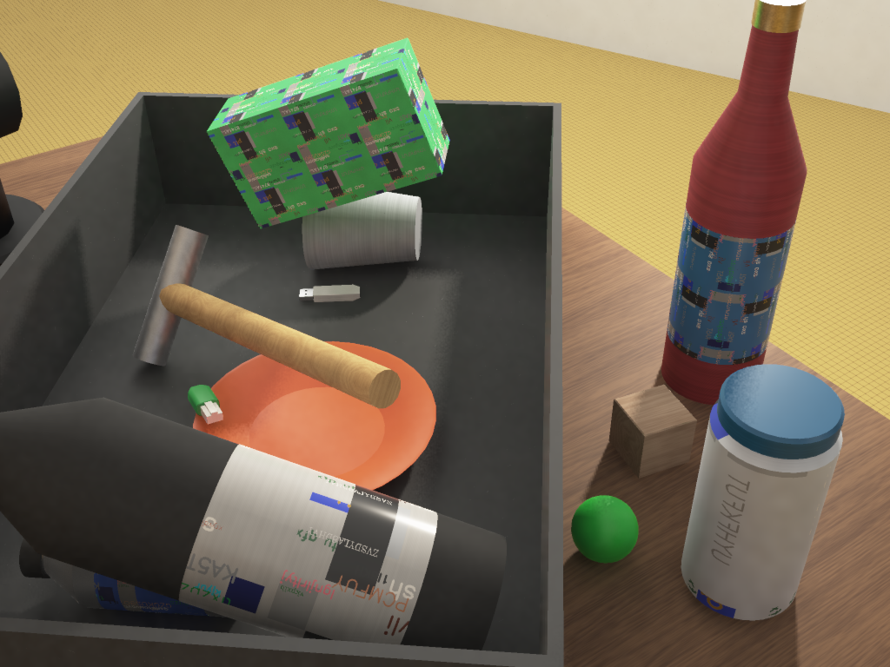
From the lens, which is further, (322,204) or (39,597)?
(322,204)

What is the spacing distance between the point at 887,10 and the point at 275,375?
8.460ft

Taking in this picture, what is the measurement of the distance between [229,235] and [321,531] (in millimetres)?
519

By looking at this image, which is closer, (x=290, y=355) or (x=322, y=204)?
(x=290, y=355)

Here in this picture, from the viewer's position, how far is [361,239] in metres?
0.875

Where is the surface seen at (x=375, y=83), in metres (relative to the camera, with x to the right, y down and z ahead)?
(-0.053, -0.188, 0.760)

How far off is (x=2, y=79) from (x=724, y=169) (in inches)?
23.35

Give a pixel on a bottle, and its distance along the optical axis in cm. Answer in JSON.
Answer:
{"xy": [739, 218], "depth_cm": 67.6}

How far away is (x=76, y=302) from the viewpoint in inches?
32.69

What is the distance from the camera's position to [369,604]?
1.675 ft

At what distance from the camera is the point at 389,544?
520 mm

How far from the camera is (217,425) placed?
73.8cm

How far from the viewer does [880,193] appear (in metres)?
2.554

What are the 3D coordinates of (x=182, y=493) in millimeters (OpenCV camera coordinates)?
(-132, 81, 508)

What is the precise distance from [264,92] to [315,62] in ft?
8.392

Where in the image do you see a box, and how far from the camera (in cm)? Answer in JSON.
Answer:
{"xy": [332, 135], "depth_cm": 78.9}

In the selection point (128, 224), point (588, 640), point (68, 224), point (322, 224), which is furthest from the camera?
point (128, 224)

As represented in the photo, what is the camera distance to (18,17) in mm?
3633

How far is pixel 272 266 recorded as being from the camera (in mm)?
930
